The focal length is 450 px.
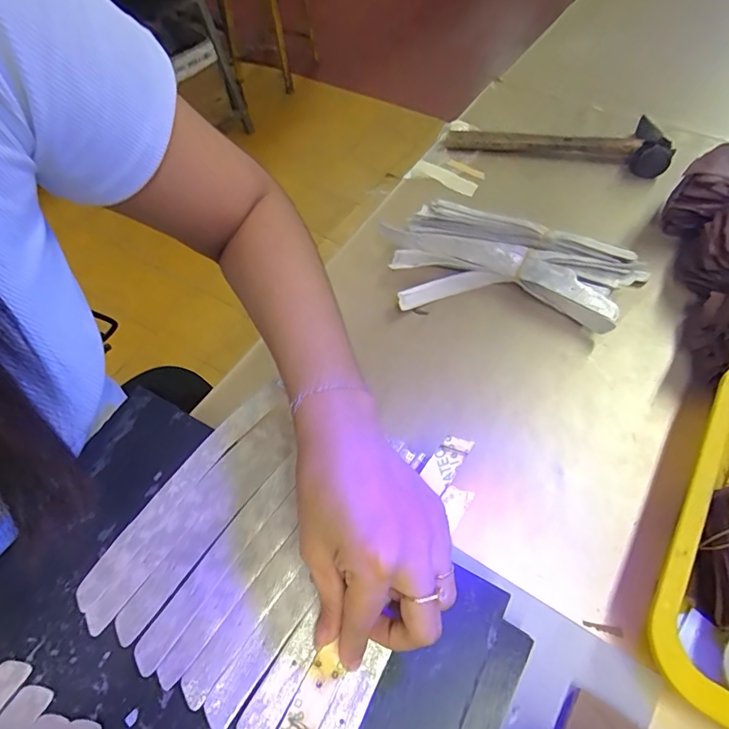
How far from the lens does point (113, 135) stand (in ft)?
0.756

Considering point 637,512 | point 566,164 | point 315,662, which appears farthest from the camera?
point 566,164

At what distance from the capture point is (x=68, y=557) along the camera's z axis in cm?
27.7

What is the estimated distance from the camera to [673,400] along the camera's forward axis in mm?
386

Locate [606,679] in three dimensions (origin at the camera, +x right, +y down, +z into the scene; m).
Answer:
(0.152, 0.199, 0.275)

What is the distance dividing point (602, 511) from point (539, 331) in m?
0.169

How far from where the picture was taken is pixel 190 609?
0.259 metres

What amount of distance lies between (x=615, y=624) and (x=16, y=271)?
0.398 meters

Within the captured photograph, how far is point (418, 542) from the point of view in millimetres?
216

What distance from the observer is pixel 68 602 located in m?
0.264

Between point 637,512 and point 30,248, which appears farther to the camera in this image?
point 637,512

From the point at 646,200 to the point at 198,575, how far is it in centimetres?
57.0

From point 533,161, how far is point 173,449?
51.1cm

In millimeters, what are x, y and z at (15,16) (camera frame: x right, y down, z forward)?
(-131, -129, 177)

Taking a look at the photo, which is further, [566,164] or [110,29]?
[566,164]

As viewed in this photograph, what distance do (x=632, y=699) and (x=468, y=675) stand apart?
116 millimetres

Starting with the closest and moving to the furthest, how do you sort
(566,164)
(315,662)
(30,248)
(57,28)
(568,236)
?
(57,28), (30,248), (315,662), (568,236), (566,164)

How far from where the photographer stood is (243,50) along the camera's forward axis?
201.1 centimetres

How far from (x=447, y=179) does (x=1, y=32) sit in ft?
1.477

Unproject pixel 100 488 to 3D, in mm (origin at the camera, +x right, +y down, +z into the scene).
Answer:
(-182, 86, 302)

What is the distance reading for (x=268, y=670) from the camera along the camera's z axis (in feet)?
0.789

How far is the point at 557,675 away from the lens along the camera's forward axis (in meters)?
0.277

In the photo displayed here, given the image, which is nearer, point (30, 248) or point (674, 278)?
point (30, 248)
